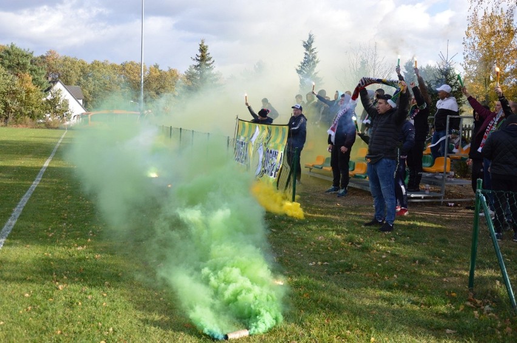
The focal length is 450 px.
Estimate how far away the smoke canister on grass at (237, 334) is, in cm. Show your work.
Opposite edges: (225, 337), (249, 332)
True size ≈ 19.7 cm
Size in pixels = √((249 − 225)² + (337 − 332)²) = 25 px
Distance from the camera = focal length × true size ÷ size in pixels = 450 × 19.7 ÷ 25 = 354.6 cm
